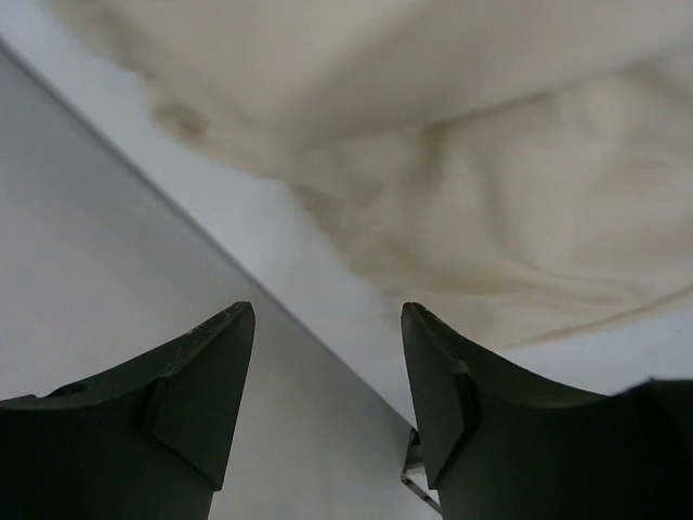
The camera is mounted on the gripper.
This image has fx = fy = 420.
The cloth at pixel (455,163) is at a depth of 187 mm.
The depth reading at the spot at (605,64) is 147 mm.
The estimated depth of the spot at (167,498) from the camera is 82 mm.
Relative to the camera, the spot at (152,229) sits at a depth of 304 mm.
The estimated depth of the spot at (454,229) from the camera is 210 mm.
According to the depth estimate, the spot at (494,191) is 190 mm from the camera.
